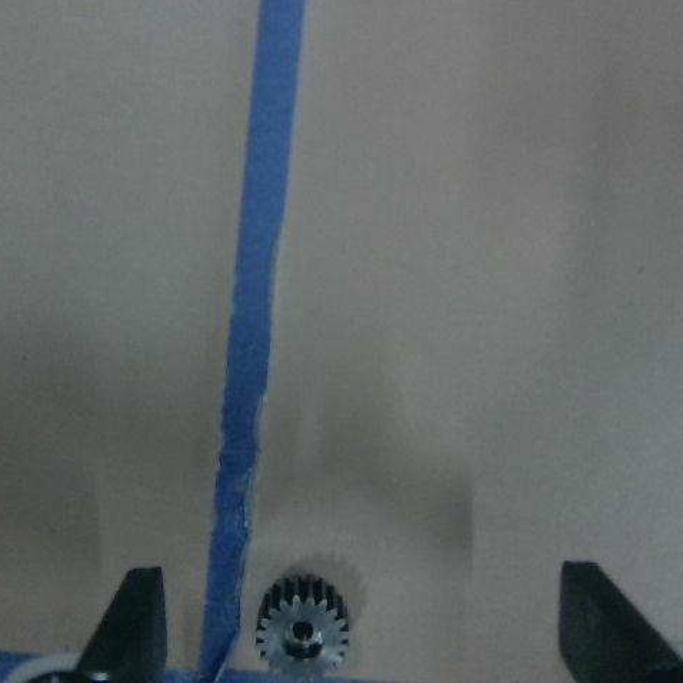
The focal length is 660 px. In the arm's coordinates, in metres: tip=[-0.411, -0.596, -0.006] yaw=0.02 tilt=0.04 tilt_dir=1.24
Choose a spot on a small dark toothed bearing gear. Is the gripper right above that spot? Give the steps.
Small dark toothed bearing gear: at (305, 626)
Where the gripper would land: (357, 574)
Gap right in the picture ≈ -0.012 m
Gap up in the picture ≈ -0.010 m
Picture right, in the arm's axes = (cos(yaw), sin(yaw)) = (cos(0.02), sin(0.02)) = (1.000, 0.020)
Picture up, in the arm's axes = (-sin(yaw), cos(yaw)) = (-0.020, 1.000)
Move = gap right × picture right + gap up × picture up = -0.012 × (1.000, 0.020) + (-0.010) × (-0.020, 1.000) = (-0.012, -0.010) m
Goal = tip + move = (-0.411, -0.596) + (-0.012, -0.010) = (-0.423, -0.606) m
Length of the move = √((-0.012)² + (-0.010)²) = 0.016 m
Lined up (within 0.02 m)? 0.016 < 0.02, so yes
